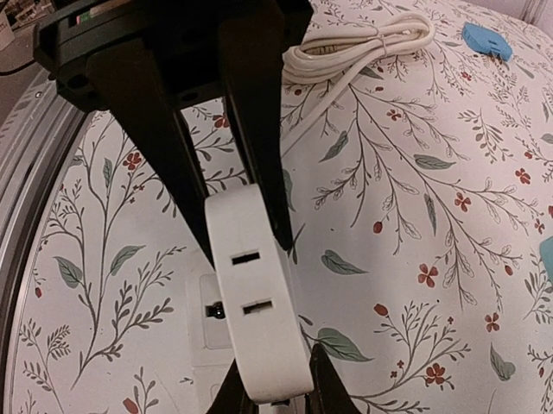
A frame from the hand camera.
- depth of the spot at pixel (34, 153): 8.5in
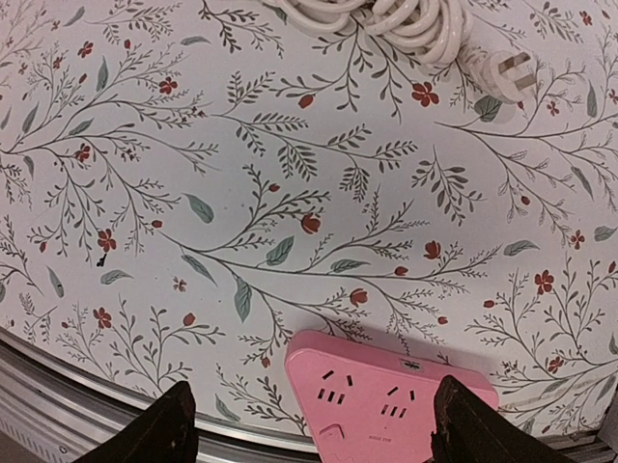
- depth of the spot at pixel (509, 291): 8.0in
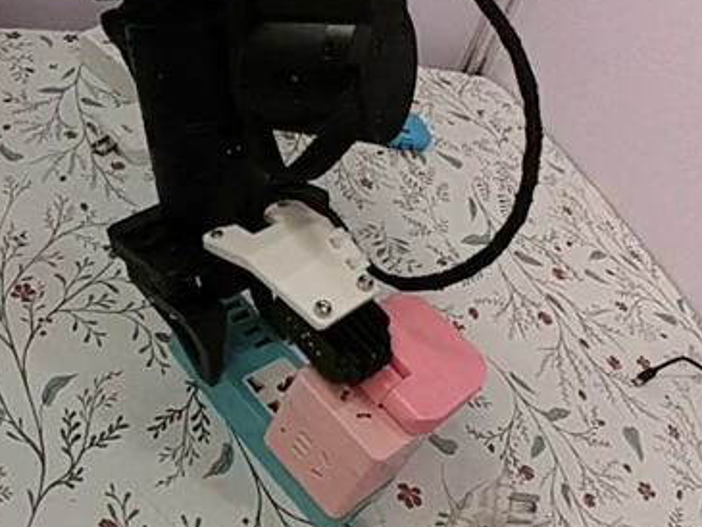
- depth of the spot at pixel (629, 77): 28.3in
